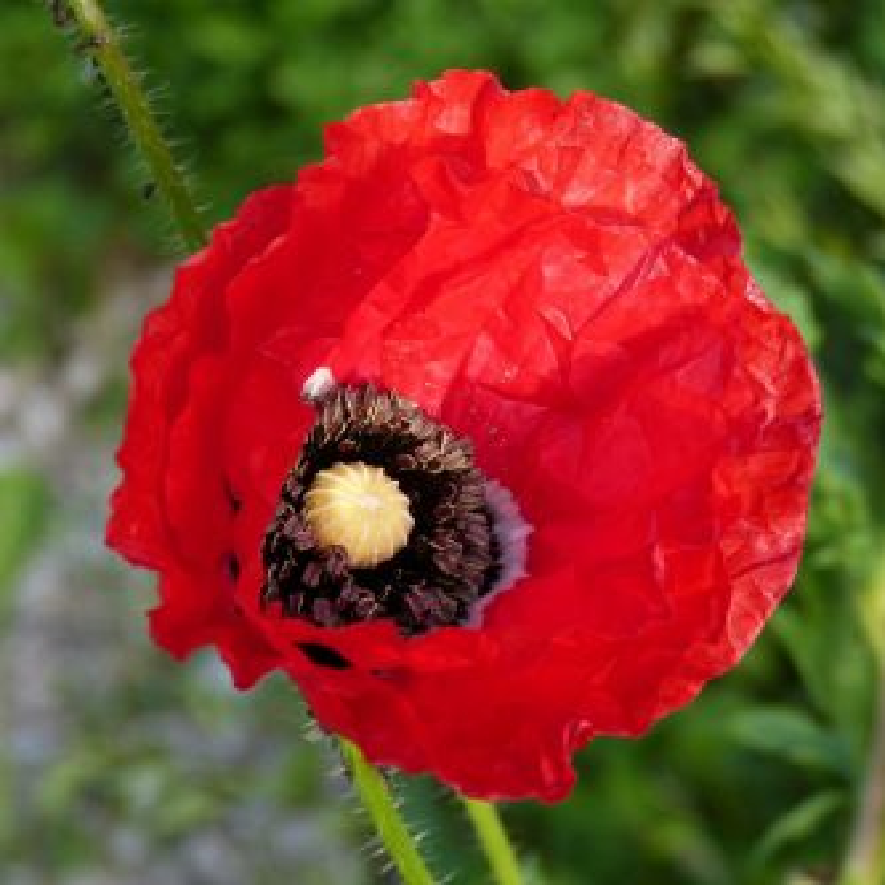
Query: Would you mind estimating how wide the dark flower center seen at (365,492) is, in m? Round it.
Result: About 0.03 meters
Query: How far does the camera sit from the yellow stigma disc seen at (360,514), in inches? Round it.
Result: About 15 inches
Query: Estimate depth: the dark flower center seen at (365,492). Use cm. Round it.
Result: About 38 centimeters
